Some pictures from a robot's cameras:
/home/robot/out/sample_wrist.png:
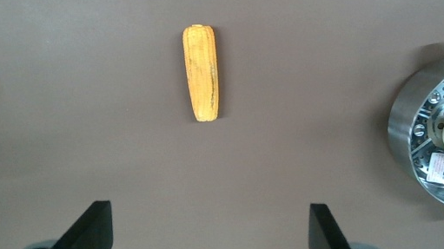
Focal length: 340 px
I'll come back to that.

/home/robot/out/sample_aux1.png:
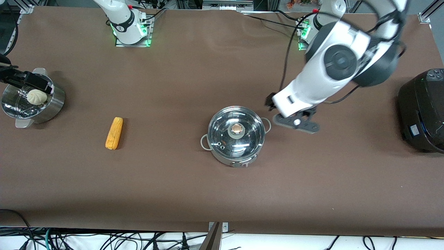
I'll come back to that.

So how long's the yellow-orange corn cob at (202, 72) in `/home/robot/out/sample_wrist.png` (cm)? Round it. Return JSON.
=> {"answer_cm": 16}
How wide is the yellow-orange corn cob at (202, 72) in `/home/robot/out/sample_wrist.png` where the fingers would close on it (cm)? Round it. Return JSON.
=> {"answer_cm": 5}
